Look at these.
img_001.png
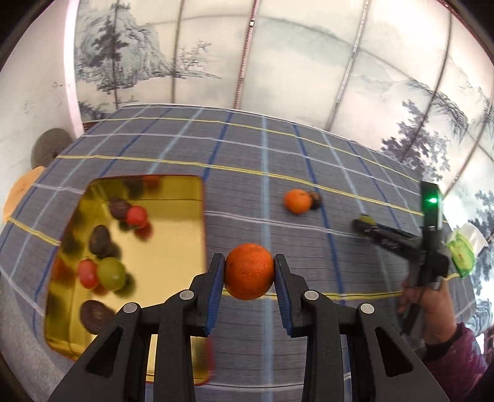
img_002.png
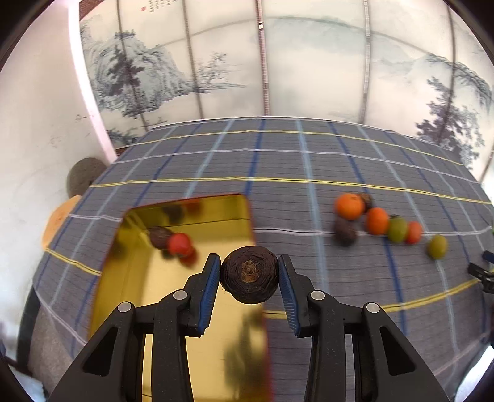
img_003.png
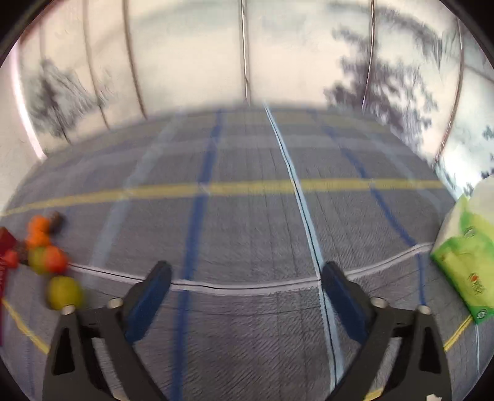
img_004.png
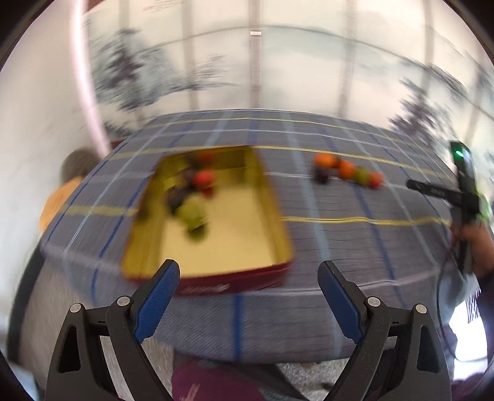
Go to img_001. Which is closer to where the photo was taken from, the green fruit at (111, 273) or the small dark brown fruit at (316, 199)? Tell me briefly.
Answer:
The green fruit, by the look of it.
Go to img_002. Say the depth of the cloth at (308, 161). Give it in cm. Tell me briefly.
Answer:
Around 36.2 cm.
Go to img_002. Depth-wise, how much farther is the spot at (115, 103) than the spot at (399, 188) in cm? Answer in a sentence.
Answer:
My estimate is 78.2 cm.
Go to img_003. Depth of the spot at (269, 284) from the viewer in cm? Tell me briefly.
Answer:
Roughly 13.8 cm from the viewpoint.
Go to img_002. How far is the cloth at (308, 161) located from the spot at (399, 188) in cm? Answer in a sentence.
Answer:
I'd say 20.1 cm.
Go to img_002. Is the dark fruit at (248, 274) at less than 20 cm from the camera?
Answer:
Yep.
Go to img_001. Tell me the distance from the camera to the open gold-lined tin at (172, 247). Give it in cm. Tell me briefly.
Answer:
22.1 cm from the camera.
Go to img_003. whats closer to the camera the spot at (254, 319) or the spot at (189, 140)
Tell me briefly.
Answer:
The spot at (254, 319), it seems.
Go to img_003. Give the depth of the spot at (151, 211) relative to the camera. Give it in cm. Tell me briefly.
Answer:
Close to 19.6 cm.
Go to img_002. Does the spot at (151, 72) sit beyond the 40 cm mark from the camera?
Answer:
Yep.
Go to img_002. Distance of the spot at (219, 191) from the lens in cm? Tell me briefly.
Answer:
31.8 cm from the camera.
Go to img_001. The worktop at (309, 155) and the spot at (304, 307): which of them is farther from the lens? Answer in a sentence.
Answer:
The more distant is the worktop at (309, 155).
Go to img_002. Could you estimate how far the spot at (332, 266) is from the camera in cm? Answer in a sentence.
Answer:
Its depth is about 20.4 cm.
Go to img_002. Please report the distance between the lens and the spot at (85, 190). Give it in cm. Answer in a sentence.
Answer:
I'd estimate 114.3 cm.
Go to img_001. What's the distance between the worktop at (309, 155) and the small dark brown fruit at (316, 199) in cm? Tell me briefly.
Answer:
Roughly 19.1 cm in a straight line.
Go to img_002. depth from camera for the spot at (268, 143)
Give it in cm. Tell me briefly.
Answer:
Around 42.7 cm.
